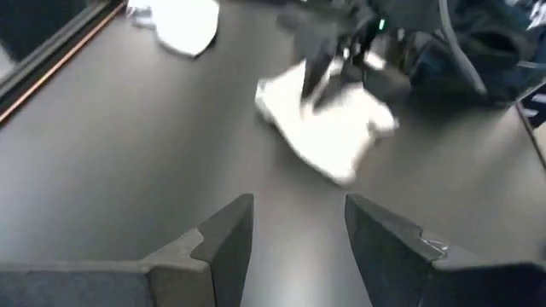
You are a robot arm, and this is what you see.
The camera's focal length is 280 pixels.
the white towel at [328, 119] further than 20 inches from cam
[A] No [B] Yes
[A] No

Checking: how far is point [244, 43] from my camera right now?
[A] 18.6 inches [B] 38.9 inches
[A] 18.6 inches

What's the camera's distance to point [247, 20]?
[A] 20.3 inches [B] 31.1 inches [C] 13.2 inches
[A] 20.3 inches

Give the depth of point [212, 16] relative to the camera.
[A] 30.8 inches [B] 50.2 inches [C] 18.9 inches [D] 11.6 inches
[C] 18.9 inches

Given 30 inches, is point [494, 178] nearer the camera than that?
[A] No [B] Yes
[B] Yes

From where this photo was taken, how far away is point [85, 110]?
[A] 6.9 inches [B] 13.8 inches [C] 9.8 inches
[B] 13.8 inches

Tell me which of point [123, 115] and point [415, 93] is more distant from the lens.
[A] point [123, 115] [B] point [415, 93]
[B] point [415, 93]

